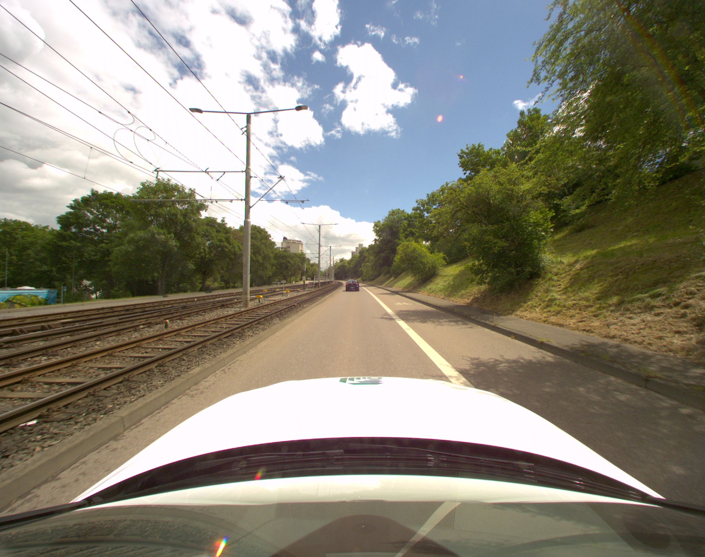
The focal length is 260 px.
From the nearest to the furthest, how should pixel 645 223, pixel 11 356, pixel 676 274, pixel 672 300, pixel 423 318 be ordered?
pixel 11 356
pixel 672 300
pixel 676 274
pixel 423 318
pixel 645 223

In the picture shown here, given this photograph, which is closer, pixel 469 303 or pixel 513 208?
pixel 513 208

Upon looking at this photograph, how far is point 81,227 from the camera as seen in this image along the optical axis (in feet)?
94.4

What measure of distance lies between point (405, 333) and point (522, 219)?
7956 mm

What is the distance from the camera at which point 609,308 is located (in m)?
6.75

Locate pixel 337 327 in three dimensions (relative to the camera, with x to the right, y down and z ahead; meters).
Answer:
(-0.63, 1.58, 8.33)

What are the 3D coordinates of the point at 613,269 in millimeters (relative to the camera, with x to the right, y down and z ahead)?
(7845, -237, 8082)

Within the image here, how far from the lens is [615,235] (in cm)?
1278

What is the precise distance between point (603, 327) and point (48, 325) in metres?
14.8

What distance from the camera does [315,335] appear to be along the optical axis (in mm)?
7157

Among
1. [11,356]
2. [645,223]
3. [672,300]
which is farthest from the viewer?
[645,223]

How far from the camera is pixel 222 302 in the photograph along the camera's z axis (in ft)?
55.2

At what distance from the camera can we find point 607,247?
1134 cm

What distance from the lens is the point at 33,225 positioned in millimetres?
60553

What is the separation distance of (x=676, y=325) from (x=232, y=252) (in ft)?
110

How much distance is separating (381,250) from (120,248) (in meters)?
44.2

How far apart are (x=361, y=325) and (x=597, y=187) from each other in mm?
7067

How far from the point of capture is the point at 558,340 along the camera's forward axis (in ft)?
18.6

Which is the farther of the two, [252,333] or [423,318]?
[423,318]

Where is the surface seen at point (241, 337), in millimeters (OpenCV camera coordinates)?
(-2910, 1499, 6611)

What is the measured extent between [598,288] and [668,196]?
12.0 meters

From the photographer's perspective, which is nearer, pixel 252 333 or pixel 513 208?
pixel 252 333

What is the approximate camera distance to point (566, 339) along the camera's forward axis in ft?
18.6
